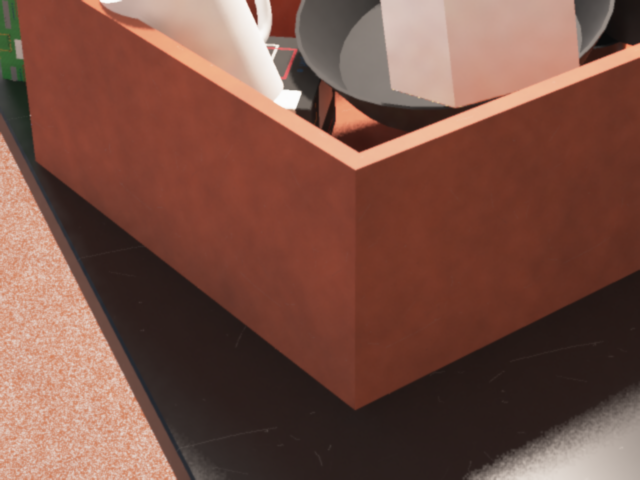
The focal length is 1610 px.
Judge whether the spot at [248, 226] lies more than 70 cm away from the camera. (Y/N)
Y.
How far does the camera sit from the spot at [289, 4]?
133.7 cm.
I'd like the distance from the camera to the spot at [227, 44].
109.0 cm.
How far is the spot at [364, 158] from me, looking through this camera?
91.2 cm.
Measure the straight-line distance from the spot at [460, 381] to the spot at [364, 158].
18.1 cm.
I'd like to know the distance between the spot at [590, 178] and the spot at [227, 44].
25.9 cm.
I want to know how far the spot at [590, 178] is from the camera.
104.1 cm.
In three-dimensional space, how far apart are the spot at [248, 226] and the spot at [605, 271]?
25.3 cm.
